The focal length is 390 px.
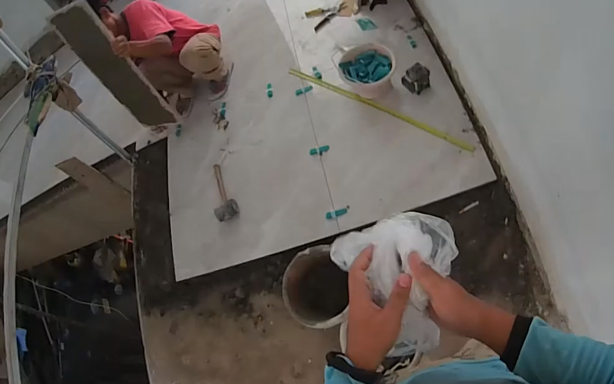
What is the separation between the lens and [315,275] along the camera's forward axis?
1.26 m

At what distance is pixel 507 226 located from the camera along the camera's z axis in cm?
129.6

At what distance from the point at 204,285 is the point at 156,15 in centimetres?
115.6

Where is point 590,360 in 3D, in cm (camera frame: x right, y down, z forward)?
(31.0, 20.0, 31.8)

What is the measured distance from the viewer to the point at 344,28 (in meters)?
1.76

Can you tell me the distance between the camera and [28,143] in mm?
1157

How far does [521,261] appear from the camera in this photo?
1234mm

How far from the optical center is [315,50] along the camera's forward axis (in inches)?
71.44

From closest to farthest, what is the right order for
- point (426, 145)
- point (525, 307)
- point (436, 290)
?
point (436, 290) < point (525, 307) < point (426, 145)

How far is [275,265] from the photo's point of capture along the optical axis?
151.8 cm

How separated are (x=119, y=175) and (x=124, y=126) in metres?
0.29

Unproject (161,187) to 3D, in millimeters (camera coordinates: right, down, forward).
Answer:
(-702, -16, 1761)

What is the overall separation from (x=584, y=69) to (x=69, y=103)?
1822mm

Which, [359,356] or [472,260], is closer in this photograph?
[359,356]

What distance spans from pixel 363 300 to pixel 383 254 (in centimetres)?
6.3

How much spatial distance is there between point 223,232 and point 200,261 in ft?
0.53

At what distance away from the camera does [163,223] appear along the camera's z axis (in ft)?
5.57

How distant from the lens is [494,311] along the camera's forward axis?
393 mm

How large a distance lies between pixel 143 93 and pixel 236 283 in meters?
0.87

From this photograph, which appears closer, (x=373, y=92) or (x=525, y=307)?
(x=525, y=307)

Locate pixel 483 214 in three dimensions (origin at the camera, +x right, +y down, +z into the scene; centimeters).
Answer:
(66.3, 9.1, 135.0)

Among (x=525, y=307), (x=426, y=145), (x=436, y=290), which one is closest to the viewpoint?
(x=436, y=290)

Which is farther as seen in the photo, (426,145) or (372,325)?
(426,145)
